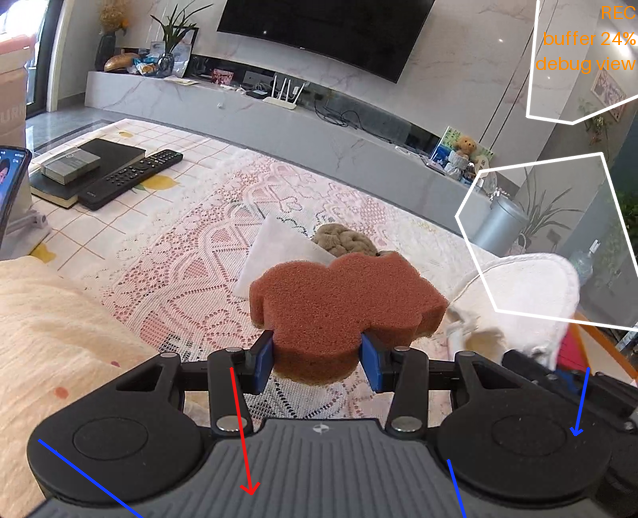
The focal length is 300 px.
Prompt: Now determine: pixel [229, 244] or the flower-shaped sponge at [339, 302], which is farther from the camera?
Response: pixel [229, 244]

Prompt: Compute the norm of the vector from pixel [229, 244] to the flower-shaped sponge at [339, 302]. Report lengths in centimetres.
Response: 22.9

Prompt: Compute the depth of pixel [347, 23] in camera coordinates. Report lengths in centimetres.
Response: 129.3

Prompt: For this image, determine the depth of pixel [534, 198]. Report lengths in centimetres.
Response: 168.0

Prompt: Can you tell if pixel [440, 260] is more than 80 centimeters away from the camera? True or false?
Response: false

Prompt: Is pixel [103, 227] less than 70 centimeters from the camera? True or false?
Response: true

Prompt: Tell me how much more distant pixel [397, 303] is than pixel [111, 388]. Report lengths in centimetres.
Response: 10.3

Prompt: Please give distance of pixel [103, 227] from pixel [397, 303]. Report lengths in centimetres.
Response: 33.9

